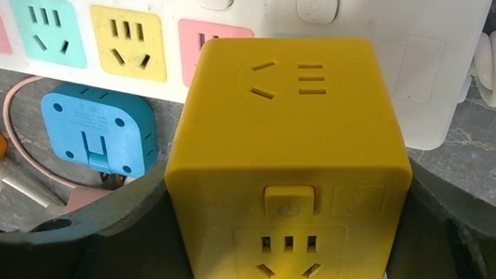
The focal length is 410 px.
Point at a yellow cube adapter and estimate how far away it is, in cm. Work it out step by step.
Position in the image: (287, 175)
Edge pixels: (169, 164), (409, 164)
Apparent size = 409 - 169 = 240 px
Physical size: about 5.6 cm
Distance from the camera = focal length * physical size / apparent size = 410 * 5.6 / 240 = 9.6 cm
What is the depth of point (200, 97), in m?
0.111
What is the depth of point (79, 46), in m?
0.189
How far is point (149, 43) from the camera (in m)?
0.179
